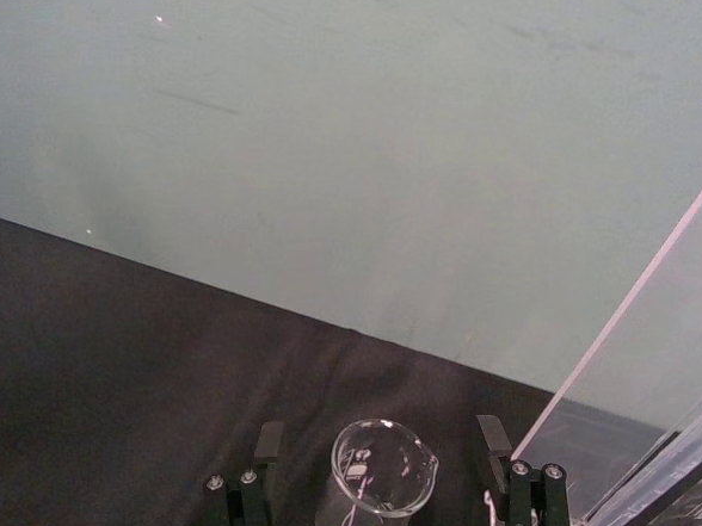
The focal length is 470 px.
Q1. Which of these two is further from the camera: the surface at <13, 404>, the surface at <123, 104>?
A1. the surface at <123, 104>

Q2. What depth would a depth sensor at the camera report for the surface at <400, 247>? Round it.
A2. 67 cm

Q3. how much farther is the surface at <467, 200> compared to the surface at <500, 39>
Round it.
A3. 11 cm

Q4. If I drew a straight line from the surface at <266, 406> to the surface at <123, 104>, how long would it be? Round it.
A4. 57 cm

Q5. Which one's nearer, the surface at <665, 218> or the surface at <266, 406>?
A5. the surface at <266, 406>

Q6. What distance separates the surface at <400, 247> from the surface at <467, 200>? Round it.
A6. 12 cm

